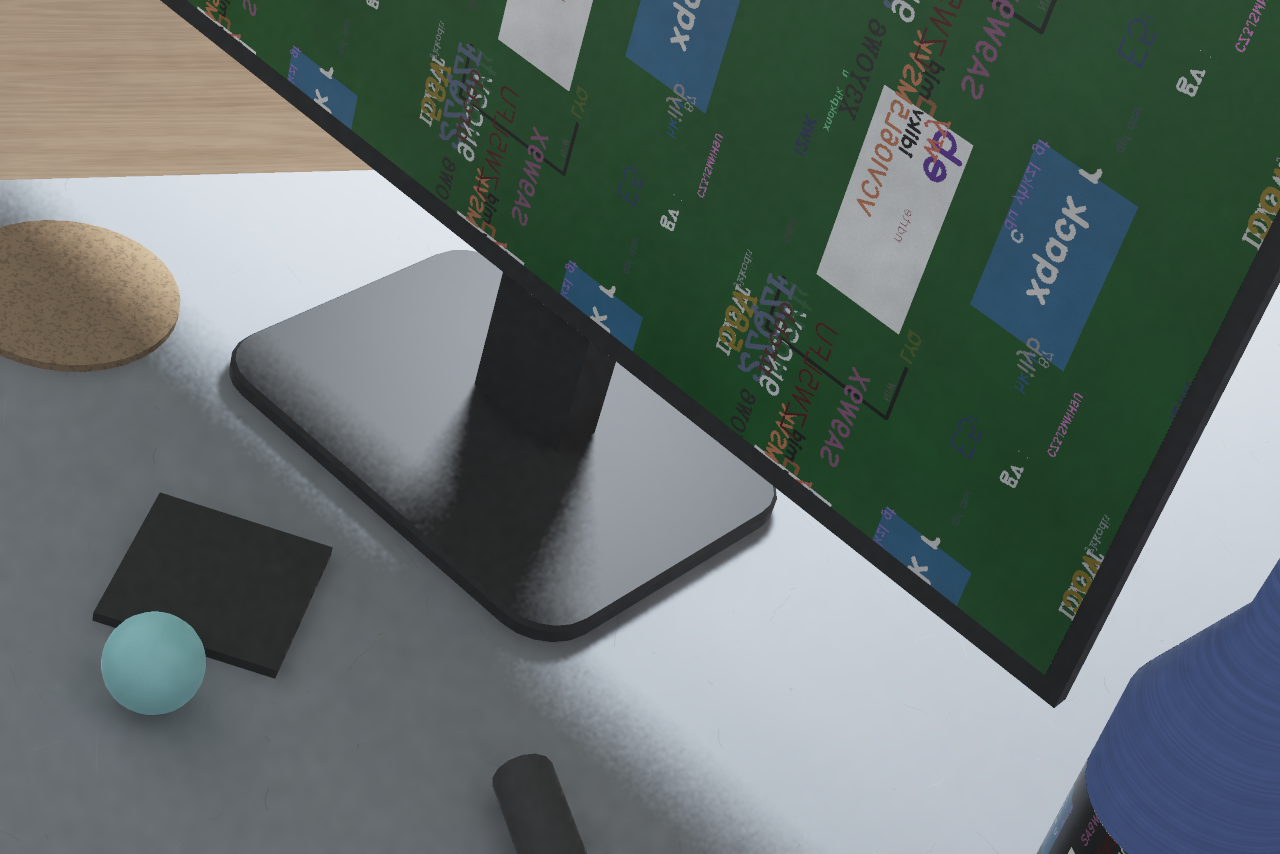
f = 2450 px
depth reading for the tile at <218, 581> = 100.9 centimetres
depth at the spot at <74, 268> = 113.7 centimetres
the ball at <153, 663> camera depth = 92.8 centimetres
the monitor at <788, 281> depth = 96.3 centimetres
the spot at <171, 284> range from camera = 114.5 centimetres
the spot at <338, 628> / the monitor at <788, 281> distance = 23.6 centimetres
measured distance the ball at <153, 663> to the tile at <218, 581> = 8.6 centimetres
